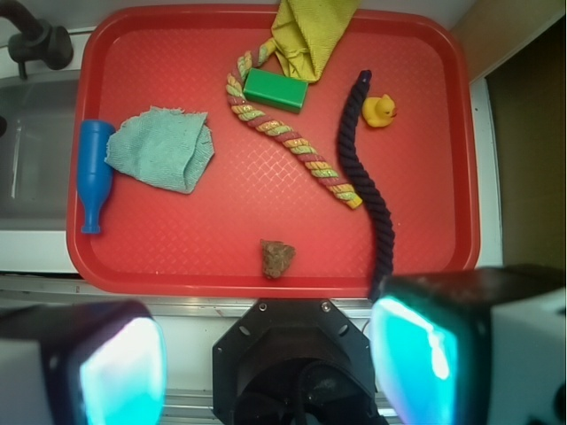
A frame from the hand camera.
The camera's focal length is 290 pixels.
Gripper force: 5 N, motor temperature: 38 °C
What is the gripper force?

The gripper force is 5 N.

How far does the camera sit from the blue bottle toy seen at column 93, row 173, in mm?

259 millimeters

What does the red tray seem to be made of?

The red tray seems to be made of plastic.

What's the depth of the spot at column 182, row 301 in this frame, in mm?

281 millimeters

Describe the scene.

A red tray seen from above holds a mix of small items, including two ropes, two cloths, a green block, a toy duck and a blue bottle. A sink with a dark tap is on the left. The gripper reaches in from the bottom, with glowing blue-green surfaces on its two fingers.

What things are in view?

There is a red tray with two ropes, a green block, a yellow rubber duck, a blue bottle, a teal cloth, a yellow cloth and a brown lump, with a sink and tap beside it.

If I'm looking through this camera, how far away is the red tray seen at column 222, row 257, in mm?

282 millimeters

